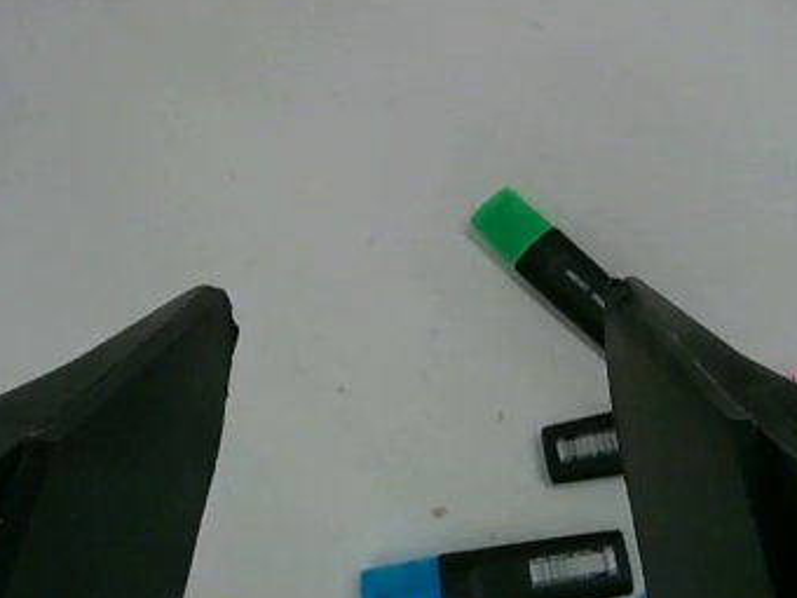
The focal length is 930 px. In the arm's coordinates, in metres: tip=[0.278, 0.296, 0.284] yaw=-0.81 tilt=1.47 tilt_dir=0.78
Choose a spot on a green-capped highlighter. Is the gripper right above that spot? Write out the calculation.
Green-capped highlighter: at (535, 249)
Going straight down, the gripper lands at: (565, 589)
Offset right in the image ≈ -0.001 m
Offset up in the image ≈ 0.138 m
Image right, in the arm's axes = (cos(yaw), sin(yaw)) = (cos(-0.81), sin(-0.81)) = (0.689, -0.724)
Image up, in the arm's axes = (-sin(yaw), cos(yaw)) = (0.724, 0.689)
Move = offset right × image right + offset up × image up = -0.001 × (0.689, -0.724) + 0.138 × (0.724, 0.689) = (0.099, 0.096) m
Target = tip + move = (0.278, 0.296) + (0.099, 0.096) = (0.377, 0.392) m
Distance to move = √(0.099² + 0.096²) = 0.138 m
Lined up (within 0.02 m)? 0.138 ≥ 0.02, so no
